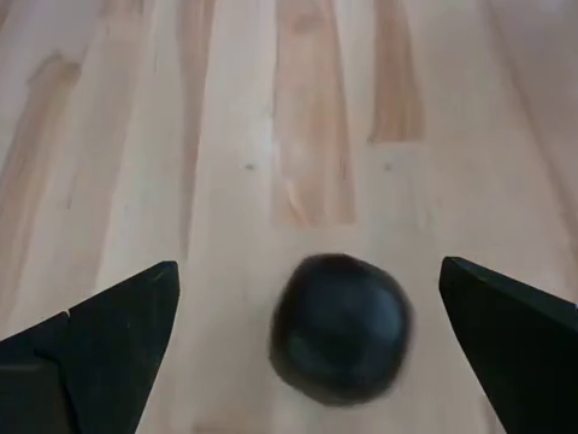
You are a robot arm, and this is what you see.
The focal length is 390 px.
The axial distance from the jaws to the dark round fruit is 0.8 inches.
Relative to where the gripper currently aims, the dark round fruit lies 0.4 inches right and 1.1 inches down.
